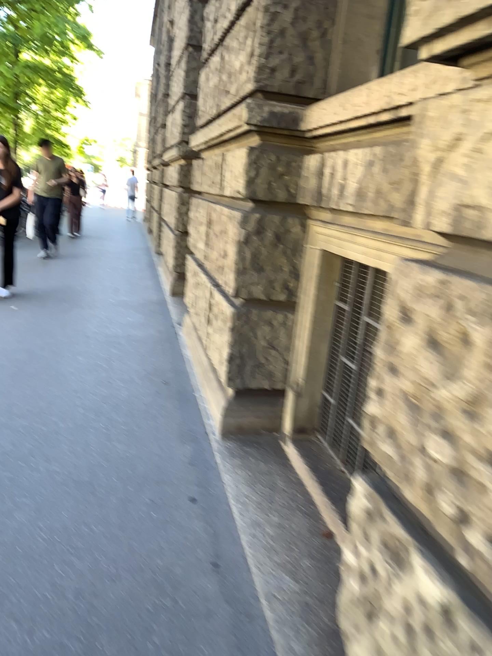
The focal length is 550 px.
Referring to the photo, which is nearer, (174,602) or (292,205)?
(174,602)

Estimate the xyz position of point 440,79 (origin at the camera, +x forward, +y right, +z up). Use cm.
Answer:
(146, 51, 66)

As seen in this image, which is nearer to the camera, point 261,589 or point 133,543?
point 261,589

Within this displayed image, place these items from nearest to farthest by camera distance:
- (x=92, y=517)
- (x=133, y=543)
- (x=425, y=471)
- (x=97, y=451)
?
(x=425, y=471)
(x=133, y=543)
(x=92, y=517)
(x=97, y=451)

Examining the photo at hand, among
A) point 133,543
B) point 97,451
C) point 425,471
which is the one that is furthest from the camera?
point 97,451

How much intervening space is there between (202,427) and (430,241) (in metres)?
2.01

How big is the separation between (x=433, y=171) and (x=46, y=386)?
3171 millimetres

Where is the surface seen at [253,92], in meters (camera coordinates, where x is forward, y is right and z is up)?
(2.70, 0.03, 1.15)

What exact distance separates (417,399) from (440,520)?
0.22 m

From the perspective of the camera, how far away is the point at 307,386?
301 centimetres

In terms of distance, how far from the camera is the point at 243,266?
9.44ft

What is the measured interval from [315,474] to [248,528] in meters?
0.48

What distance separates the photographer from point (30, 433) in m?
2.95

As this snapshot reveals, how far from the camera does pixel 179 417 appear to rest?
10.9 feet

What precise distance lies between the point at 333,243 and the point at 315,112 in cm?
57

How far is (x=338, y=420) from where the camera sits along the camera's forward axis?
267 centimetres

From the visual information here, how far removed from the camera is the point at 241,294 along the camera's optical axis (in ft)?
9.59

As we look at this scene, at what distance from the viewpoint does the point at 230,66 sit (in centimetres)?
338

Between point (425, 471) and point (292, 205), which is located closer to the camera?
point (425, 471)

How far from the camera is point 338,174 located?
2320 mm

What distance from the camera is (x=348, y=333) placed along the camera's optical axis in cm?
264

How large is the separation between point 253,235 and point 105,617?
1817 mm

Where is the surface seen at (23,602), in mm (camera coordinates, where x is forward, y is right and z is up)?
(1795, -735, -906)
